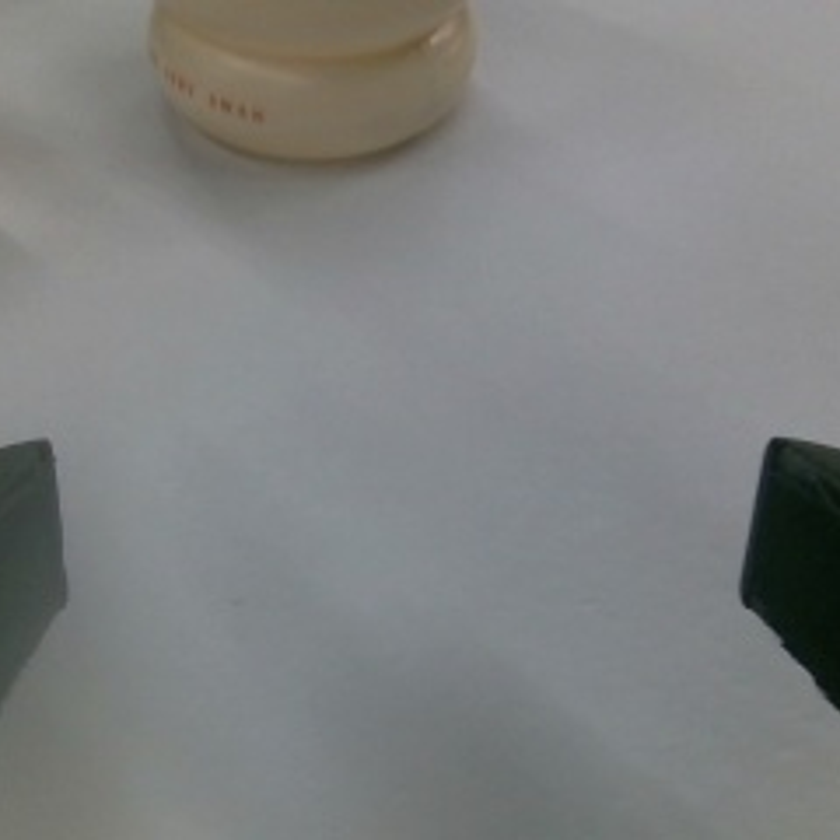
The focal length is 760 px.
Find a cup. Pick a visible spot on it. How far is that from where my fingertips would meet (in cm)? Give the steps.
Where the fingertips would meet: pixel (394, 477), depth ~ 11.2 cm
Cup: pixel (313, 82), depth ~ 20.3 cm
Ahead = object depth - fingertip depth = 20.3 - 11.2 = 9.1 cm
Right of the fingertips ~ -1.4 cm
Down from the fingertips ~ -9.9 cm
Straight-line distance = sqrt(ahead**2 + right**2 + down**2) = sqrt(9.1**2 + (-1.4)**2 + (-9.9)**2) = 13.5 cm
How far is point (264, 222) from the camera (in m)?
0.212
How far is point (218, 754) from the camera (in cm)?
12.9
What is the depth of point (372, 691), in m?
0.135
